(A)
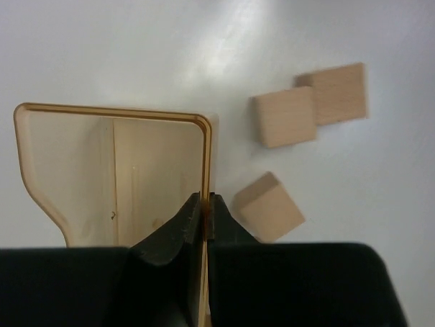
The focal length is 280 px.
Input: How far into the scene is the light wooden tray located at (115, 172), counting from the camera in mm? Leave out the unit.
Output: 172
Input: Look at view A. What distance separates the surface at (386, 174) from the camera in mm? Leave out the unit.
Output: 190
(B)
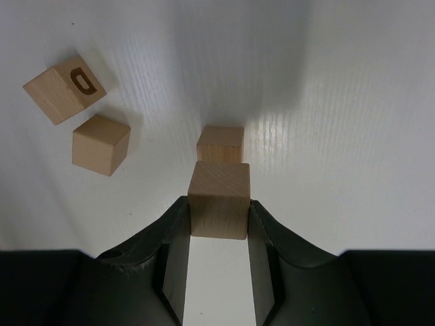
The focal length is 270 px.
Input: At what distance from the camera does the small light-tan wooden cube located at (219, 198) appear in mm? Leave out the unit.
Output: 134
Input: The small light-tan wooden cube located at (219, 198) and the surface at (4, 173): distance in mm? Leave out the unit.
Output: 236
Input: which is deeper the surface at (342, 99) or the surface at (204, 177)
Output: surface at (342, 99)
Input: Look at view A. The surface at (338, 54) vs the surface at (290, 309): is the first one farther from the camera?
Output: yes
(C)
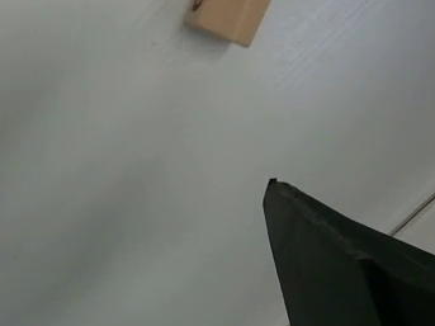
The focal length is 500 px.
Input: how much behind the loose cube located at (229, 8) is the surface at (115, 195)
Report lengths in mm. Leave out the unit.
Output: 49
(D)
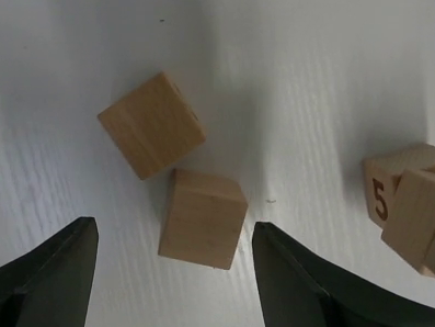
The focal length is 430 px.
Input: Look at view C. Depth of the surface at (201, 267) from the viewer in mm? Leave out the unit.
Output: 315
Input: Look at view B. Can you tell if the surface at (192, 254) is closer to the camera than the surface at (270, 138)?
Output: no
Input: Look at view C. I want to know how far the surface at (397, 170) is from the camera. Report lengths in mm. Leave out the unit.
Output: 327
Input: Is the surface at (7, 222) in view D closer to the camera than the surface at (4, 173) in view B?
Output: yes
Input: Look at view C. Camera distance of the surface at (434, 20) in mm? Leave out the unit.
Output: 297
